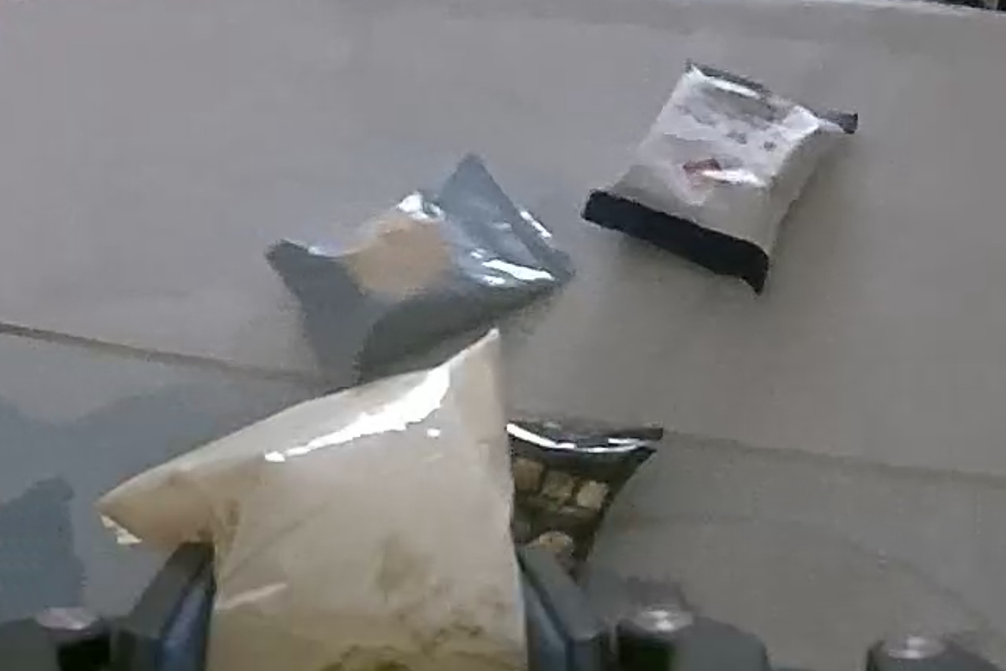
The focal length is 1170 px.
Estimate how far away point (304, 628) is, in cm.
12.5
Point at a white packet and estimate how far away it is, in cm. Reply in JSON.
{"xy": [719, 169], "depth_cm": 36.3}
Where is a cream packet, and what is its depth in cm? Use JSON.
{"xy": [376, 567], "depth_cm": 12.9}
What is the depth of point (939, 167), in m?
0.361
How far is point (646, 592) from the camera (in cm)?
31.6
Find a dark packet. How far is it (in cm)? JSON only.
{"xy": [571, 481], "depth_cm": 31.4}
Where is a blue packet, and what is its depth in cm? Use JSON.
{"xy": [423, 262], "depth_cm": 37.8}
